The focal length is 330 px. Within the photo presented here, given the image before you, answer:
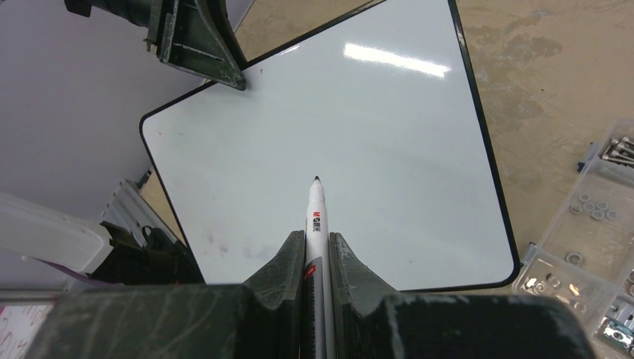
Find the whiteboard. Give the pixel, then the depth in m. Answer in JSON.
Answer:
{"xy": [336, 127], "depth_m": 0.341}

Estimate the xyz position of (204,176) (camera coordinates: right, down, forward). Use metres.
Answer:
(-0.157, -0.011, 0.429)

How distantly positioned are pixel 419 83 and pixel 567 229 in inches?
8.56

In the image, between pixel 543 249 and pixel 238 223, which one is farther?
pixel 238 223

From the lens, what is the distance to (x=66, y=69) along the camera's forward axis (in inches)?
23.12

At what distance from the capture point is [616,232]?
1.022ft

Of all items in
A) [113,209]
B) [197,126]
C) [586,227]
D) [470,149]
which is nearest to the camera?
[470,149]

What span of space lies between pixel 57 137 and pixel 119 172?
14.1cm

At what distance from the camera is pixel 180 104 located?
41.3cm

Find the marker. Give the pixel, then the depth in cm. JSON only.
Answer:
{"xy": [315, 210], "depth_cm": 14.6}

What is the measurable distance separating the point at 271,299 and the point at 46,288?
3.020ft

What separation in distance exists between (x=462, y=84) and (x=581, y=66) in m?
0.198

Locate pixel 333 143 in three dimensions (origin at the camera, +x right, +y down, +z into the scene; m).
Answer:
(0.011, -0.043, 0.347)

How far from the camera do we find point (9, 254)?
2.133 ft

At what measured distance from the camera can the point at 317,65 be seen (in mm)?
330

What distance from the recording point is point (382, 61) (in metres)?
0.305

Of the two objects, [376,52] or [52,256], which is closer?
[376,52]

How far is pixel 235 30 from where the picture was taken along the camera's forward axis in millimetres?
745

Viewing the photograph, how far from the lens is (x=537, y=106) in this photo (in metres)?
0.378
